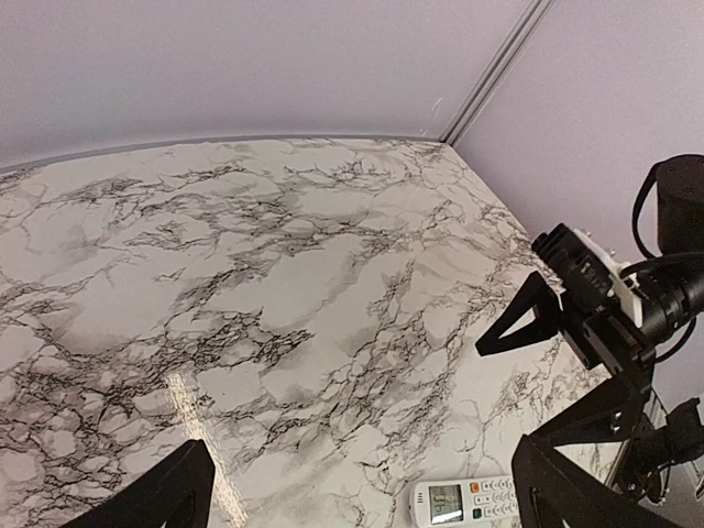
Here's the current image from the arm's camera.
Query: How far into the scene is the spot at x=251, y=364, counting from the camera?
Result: 32.0 cm, roughly.
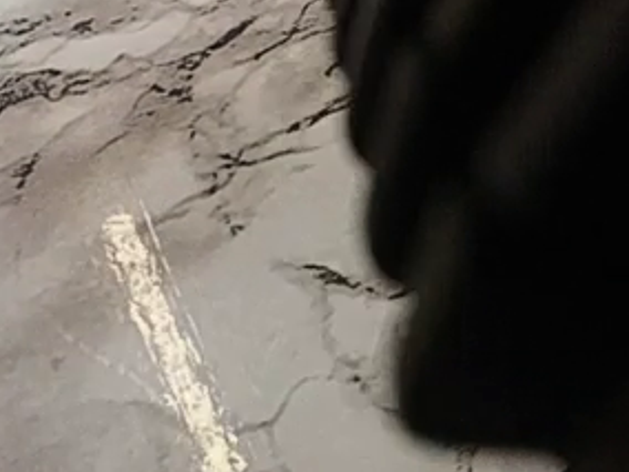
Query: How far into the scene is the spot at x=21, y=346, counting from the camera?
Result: 12.8 cm, roughly.
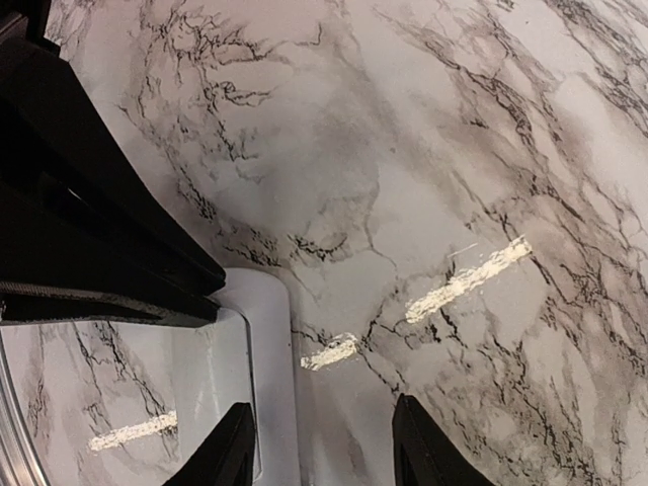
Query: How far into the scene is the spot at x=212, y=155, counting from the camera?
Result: 14.7 cm, roughly.
